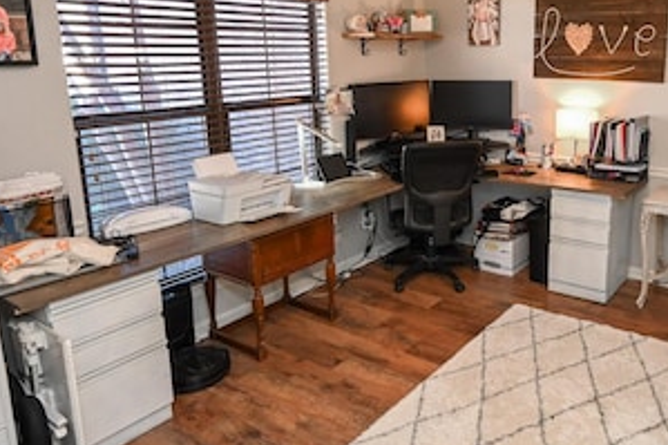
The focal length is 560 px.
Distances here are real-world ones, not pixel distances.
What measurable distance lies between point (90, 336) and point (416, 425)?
1.31 m

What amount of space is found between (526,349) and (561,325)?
0.35m

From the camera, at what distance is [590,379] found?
255 cm

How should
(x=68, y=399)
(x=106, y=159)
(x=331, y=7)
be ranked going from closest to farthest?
(x=68, y=399), (x=106, y=159), (x=331, y=7)

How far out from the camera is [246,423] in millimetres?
2679

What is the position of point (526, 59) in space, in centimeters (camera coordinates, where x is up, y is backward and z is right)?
(118, -372, 140)

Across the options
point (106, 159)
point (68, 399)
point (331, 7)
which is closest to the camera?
point (68, 399)

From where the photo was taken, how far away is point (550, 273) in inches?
138

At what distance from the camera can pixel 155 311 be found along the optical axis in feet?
8.61

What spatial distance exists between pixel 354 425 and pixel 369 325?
0.88 metres

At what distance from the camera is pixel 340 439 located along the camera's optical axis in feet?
8.12

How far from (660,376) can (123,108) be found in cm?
288

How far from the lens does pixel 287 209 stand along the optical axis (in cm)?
310

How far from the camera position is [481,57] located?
13.0ft

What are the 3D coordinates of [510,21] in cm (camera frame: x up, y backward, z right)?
(147, -373, 129)

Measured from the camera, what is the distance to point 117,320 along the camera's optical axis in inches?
99.0

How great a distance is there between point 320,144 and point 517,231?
1.49 meters

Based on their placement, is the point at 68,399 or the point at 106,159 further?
the point at 106,159

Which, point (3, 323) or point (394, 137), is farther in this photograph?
point (394, 137)

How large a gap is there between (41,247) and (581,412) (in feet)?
7.44

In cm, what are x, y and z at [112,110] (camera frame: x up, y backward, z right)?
(55, -291, -98)

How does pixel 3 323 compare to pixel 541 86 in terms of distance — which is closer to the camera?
pixel 3 323

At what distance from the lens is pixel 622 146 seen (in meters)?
3.21
